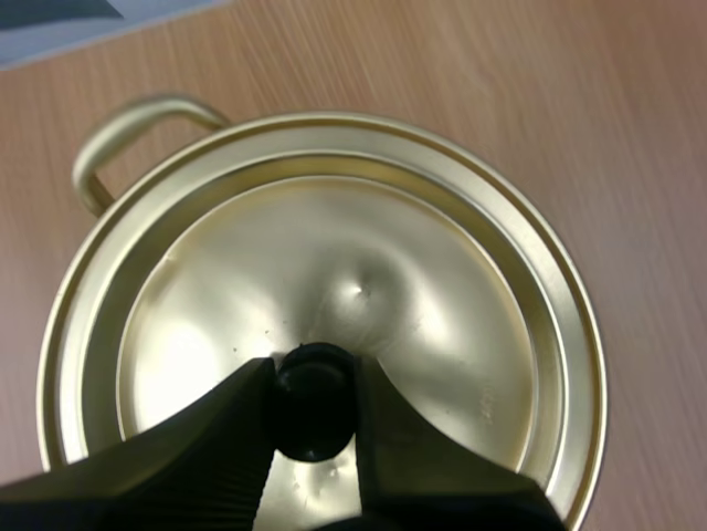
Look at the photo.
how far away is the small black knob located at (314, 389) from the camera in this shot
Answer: That's 11.5 cm.
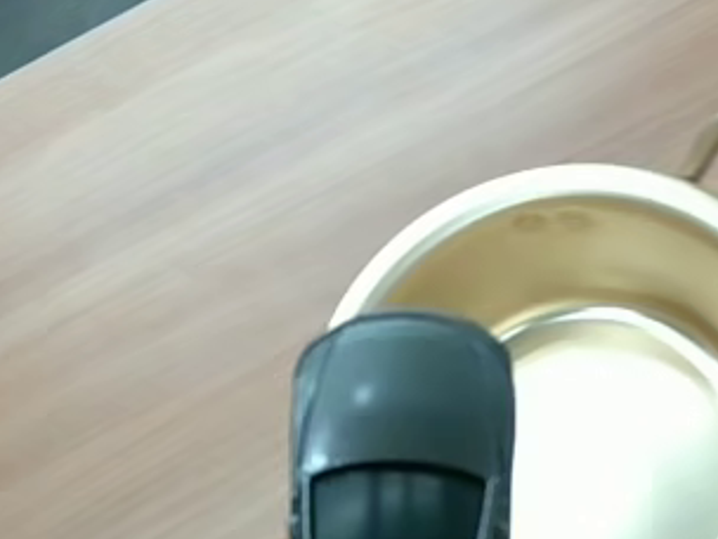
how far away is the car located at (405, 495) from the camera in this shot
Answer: That's 10.0 cm.
